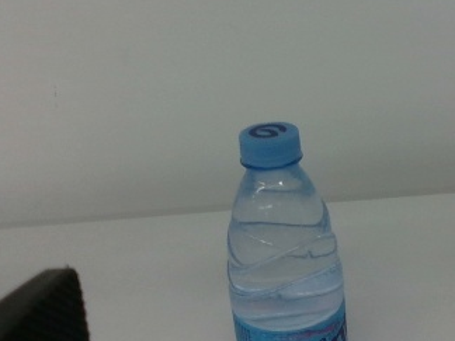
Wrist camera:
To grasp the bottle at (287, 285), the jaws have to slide left.
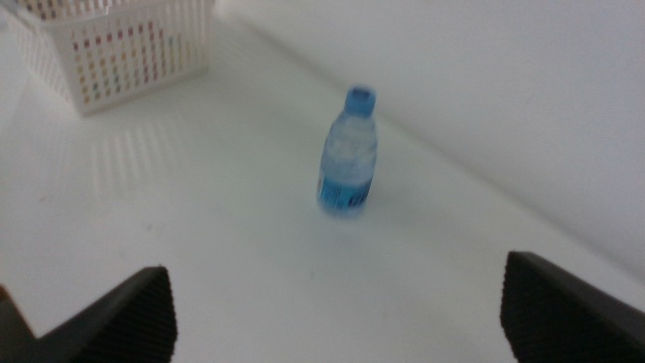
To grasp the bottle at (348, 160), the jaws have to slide right.
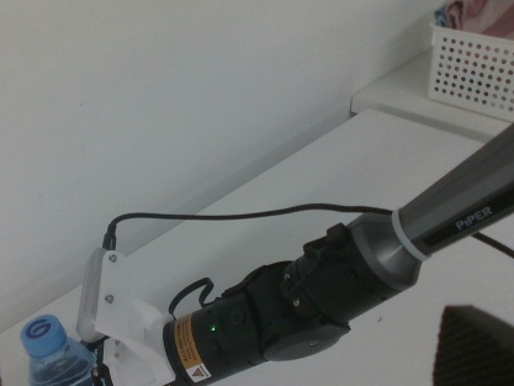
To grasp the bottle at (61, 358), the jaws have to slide left.
